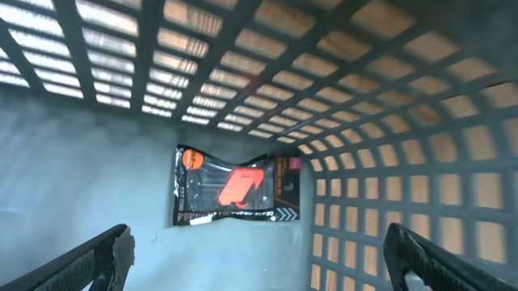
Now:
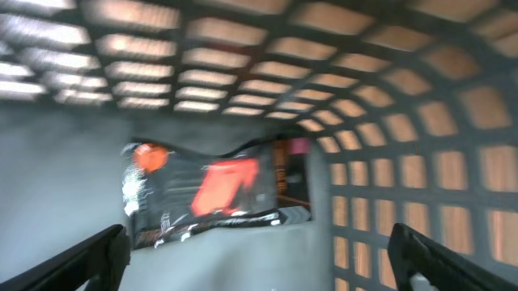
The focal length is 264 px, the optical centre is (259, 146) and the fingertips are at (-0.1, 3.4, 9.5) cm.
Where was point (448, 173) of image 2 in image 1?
[393, 191]
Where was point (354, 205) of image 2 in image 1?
[330, 210]
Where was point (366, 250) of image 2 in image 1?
[336, 243]
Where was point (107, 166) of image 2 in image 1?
[160, 162]
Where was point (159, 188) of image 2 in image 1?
[195, 183]
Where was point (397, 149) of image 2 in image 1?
[363, 172]
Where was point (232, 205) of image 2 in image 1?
[244, 201]
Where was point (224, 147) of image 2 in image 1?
[241, 158]
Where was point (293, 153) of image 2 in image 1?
[290, 168]
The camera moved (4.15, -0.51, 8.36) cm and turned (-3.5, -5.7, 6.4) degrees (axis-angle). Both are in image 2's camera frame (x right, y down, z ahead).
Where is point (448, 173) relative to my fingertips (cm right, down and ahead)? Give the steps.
Match in image 1: (393, 191)
Lens distortion: small
Corrected for the turn = (393, 191) rotated by (3.5, 5.7, -6.4) degrees = (430, 159)
Shift in x = 430 - 448 = -18 px
Pixels from centre = 430 - 259 = 171 px
Depth = (focal length * move right - pixels from centre * move ahead) / shift = (264 * 4.15 - 171 * 8.36) / (-18) = (1095.6 - 1429.56) / (-18) = -333.96 / (-18) = 18.6 cm
Right of the camera ≈ 13.5 cm
Down from the camera ≈ 1.9 cm
From the fingertips = (right, down, depth) - fingertips = (13.5, 1.9, 18.6) - (-0.1, 3.4, 9.5) = (13.6, -1.5, 9.1) cm
Between the fingers? no
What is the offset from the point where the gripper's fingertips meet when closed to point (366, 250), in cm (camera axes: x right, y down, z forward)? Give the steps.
Match in image 1: (336, 243)
Lens distortion: small
Corrected for the turn = (336, 243) rotated by (3.5, 5.7, -6.4) degrees = (373, 218)
Shift in y = 218 - 250 = -32 px
Pixels from centre = 218 - 146 = 72 px
Depth = (focal length * move down - pixels from centre * move ahead) / shift = (264 * (-0.51) - 72 * 8.36) / (-32) = (-134.64 - 601.92) / (-32) = -736.56 / (-32) = 23.0 cm
Right of the camera ≈ 9.4 cm
Down from the camera ≈ 9.2 cm
From the fingertips = (right, down, depth) - fingertips = (9.4, 9.2, 23.0) - (-0.1, 3.4, 9.5) = (9.5, 5.8, 13.5) cm
Between the fingers? no
